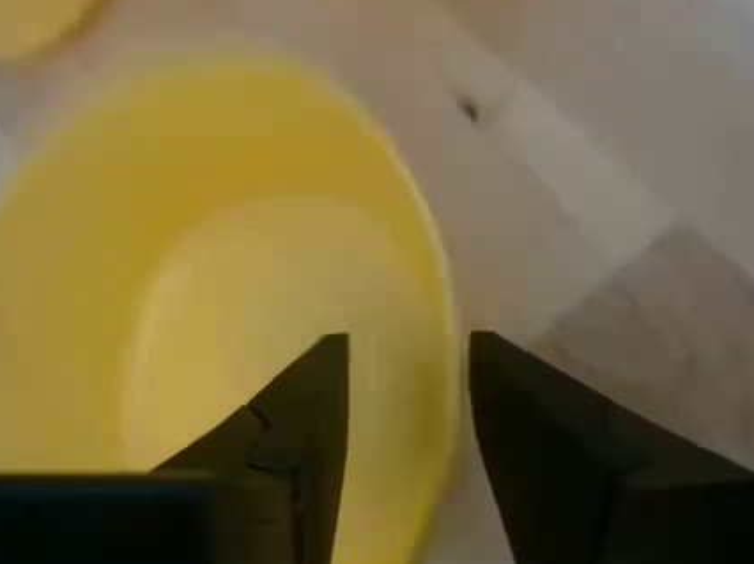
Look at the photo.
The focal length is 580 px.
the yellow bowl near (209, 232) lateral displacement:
5 cm to the left.
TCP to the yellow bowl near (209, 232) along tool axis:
5 cm.
